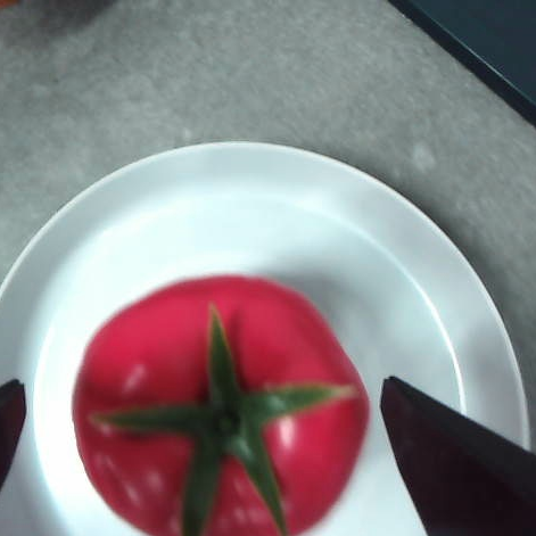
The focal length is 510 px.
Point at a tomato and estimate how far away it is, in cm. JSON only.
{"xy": [221, 404], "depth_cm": 12.4}
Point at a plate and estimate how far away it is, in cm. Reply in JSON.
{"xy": [287, 215], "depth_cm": 19.0}
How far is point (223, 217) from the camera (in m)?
0.195
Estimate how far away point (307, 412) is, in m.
0.122
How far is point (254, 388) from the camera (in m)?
0.125
